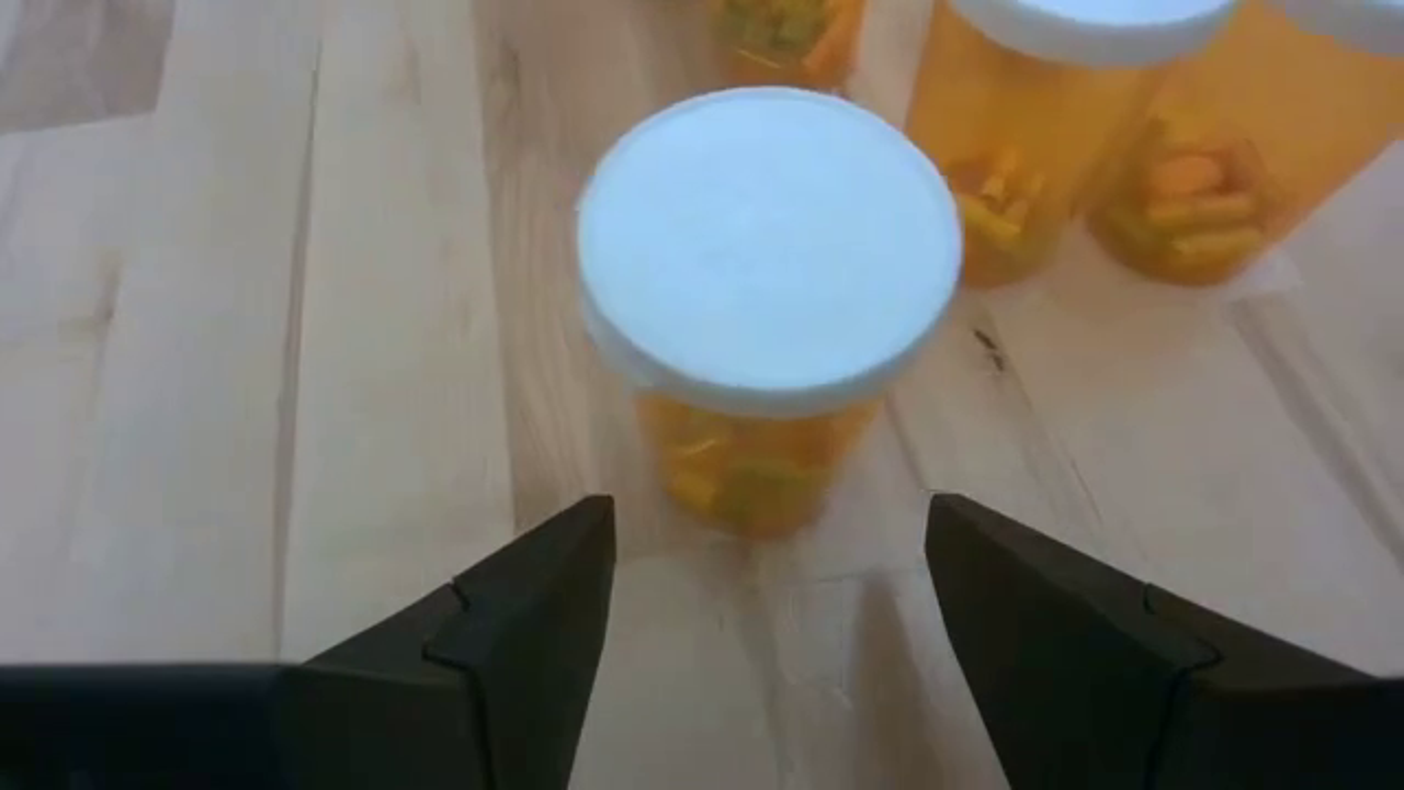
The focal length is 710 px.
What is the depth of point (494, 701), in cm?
6.3
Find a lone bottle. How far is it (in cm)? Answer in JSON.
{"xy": [766, 242], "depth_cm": 8.1}
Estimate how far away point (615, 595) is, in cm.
13.0
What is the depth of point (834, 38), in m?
0.17
